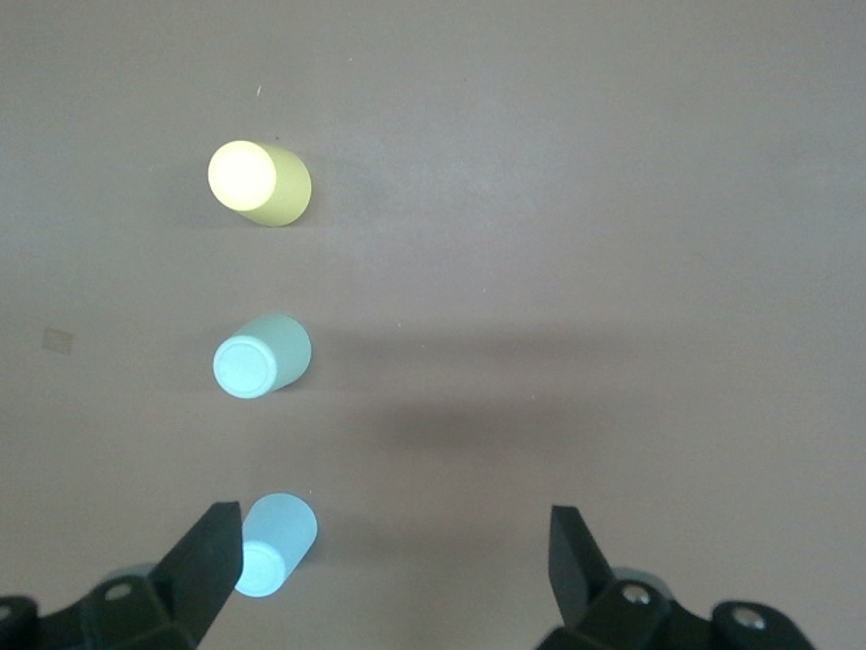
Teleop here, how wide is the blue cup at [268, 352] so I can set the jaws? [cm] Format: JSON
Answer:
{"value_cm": 6.3}
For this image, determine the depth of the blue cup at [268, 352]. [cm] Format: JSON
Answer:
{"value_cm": 44.8}
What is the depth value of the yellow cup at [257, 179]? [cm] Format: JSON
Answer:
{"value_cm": 42.0}
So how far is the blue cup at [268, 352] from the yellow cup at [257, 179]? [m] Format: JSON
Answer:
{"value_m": 0.144}
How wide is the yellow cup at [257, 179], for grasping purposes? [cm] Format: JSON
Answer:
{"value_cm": 6.3}
